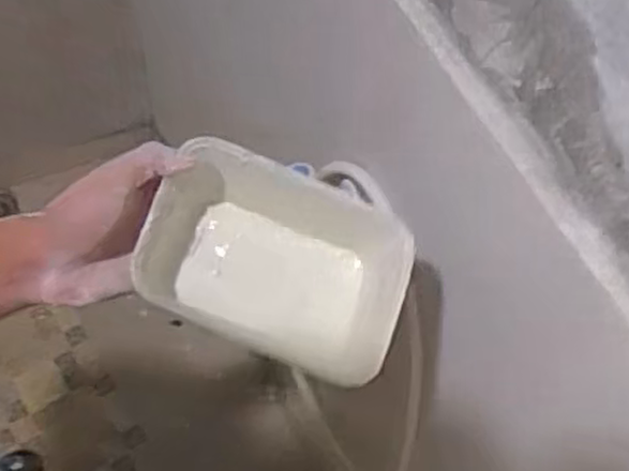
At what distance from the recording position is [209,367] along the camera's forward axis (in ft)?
5.070

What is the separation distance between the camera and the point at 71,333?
5.212ft

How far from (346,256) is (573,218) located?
16.8cm

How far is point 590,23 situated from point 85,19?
1276 mm

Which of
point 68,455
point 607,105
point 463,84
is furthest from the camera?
point 68,455

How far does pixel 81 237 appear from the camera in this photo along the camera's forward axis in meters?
0.500

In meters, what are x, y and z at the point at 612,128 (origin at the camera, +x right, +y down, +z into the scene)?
(0.166, -0.059, 0.431)

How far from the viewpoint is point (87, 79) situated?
5.079 feet

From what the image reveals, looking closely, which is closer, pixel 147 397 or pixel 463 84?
pixel 463 84

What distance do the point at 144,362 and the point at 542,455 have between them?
106.7cm

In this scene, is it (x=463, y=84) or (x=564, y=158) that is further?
(x=463, y=84)

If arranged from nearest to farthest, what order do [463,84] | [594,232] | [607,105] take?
[607,105]
[594,232]
[463,84]

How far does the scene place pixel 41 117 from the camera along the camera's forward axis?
1519 millimetres

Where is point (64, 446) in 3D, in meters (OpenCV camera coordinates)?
(-0.480, 0.407, 1.486)

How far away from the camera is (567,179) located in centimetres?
48.1

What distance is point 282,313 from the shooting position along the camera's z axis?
0.562m

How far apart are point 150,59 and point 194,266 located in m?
1.102

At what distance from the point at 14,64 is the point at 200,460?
2.749 ft

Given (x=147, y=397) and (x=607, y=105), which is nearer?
(x=607, y=105)

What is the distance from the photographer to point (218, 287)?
56.6cm

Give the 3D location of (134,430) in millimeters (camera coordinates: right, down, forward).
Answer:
(-350, 380, 1503)

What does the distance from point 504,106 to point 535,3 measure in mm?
78

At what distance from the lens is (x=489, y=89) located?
1.719ft
